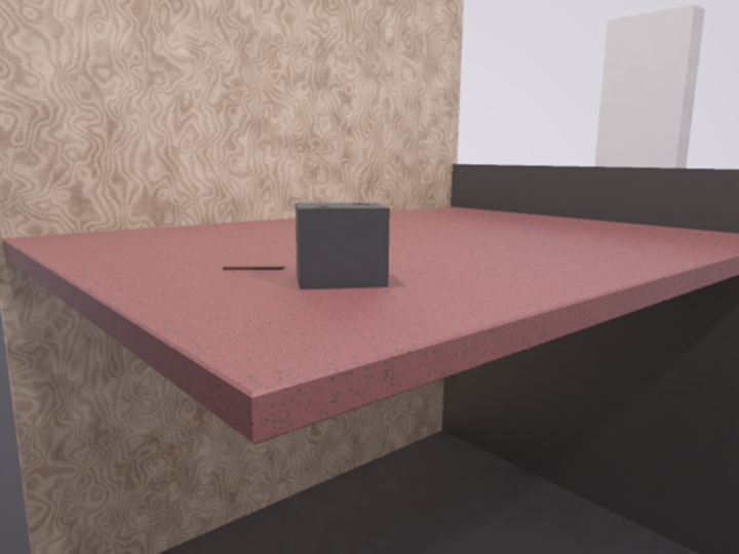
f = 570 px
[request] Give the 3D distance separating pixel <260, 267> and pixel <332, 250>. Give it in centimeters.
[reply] 12.5
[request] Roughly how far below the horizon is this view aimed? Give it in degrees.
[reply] 12
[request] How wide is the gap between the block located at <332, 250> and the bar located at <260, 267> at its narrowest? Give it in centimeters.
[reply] 4.0
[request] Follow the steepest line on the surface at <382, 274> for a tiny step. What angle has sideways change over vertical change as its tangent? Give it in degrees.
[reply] 0
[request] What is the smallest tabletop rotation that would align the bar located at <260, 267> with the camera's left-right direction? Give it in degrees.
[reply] 5
